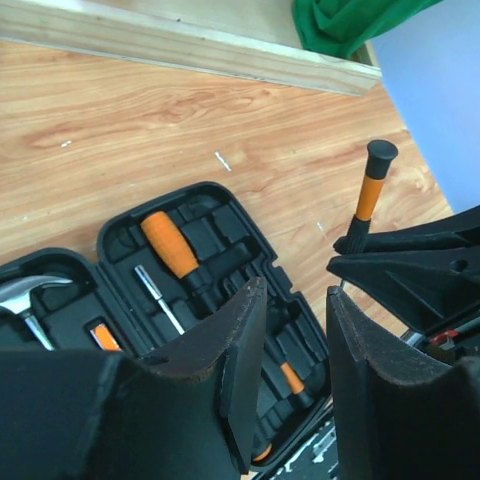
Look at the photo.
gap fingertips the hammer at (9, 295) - 24.3 centimeters
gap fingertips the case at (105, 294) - 21.8 centimeters
